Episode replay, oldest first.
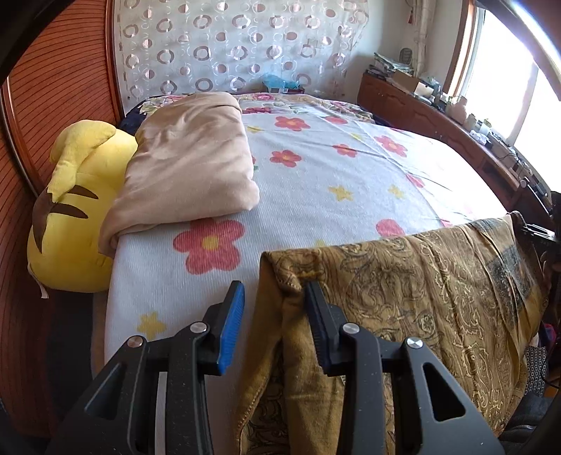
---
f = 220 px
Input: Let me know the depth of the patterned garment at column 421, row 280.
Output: 135 mm
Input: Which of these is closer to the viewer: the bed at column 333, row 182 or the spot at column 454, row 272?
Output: The spot at column 454, row 272
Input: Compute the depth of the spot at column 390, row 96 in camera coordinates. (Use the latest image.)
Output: 1445 mm
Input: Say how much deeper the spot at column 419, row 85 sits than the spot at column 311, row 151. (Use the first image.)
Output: 884 mm
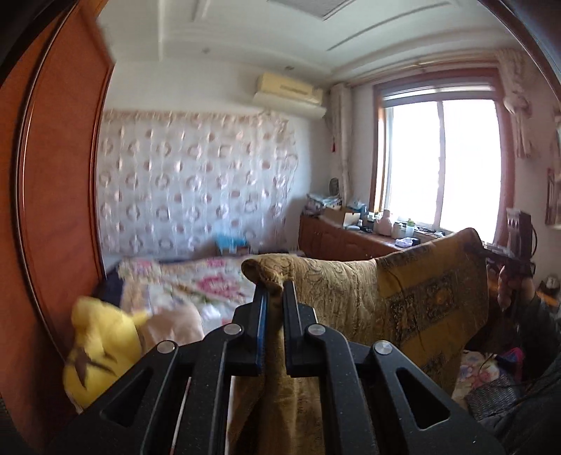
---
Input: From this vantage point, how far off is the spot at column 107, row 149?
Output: 1526 mm
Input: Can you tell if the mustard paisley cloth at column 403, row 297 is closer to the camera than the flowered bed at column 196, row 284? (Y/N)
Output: Y
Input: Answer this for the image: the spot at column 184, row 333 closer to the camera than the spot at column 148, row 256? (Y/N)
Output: Y
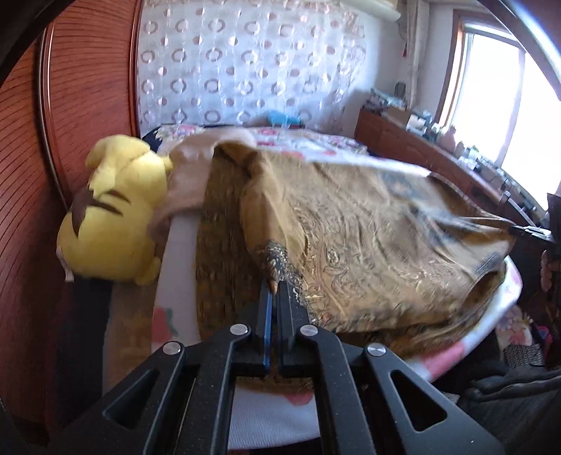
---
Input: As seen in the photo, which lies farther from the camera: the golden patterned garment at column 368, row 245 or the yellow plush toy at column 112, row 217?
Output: The yellow plush toy
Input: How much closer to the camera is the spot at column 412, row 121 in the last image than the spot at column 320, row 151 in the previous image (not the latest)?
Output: 1149 mm
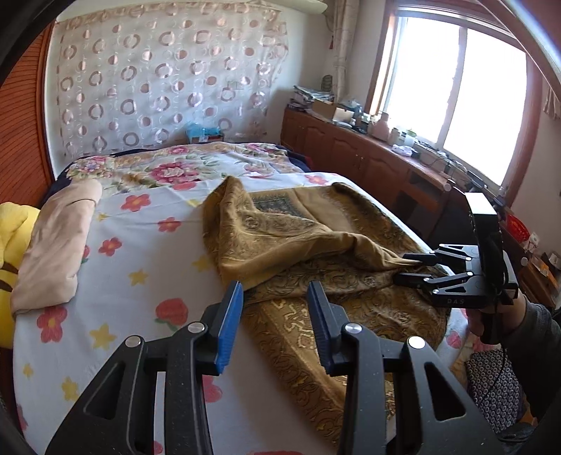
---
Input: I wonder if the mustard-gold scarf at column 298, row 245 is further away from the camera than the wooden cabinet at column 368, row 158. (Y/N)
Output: N
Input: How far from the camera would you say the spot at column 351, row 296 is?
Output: 212 mm
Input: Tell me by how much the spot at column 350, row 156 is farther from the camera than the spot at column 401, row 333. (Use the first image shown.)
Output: 139 mm
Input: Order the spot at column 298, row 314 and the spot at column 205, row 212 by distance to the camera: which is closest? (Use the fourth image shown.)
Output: The spot at column 298, row 314
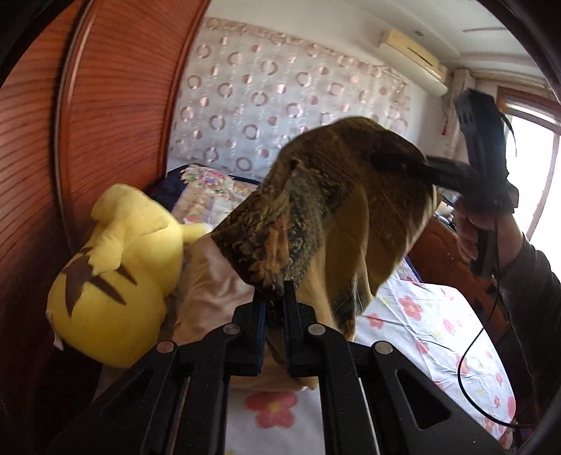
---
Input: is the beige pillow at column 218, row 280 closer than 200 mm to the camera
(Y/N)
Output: N
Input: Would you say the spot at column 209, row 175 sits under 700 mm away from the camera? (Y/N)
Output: N
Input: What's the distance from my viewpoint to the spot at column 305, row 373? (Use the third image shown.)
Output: 66 mm
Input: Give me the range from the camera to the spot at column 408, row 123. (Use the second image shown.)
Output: 1703 mm
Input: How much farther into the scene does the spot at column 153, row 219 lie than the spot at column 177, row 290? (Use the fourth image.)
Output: 78 mm
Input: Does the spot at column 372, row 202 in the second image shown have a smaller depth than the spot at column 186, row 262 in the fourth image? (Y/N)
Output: N
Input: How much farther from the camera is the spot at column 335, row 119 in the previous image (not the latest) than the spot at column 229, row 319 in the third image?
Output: 1449 mm
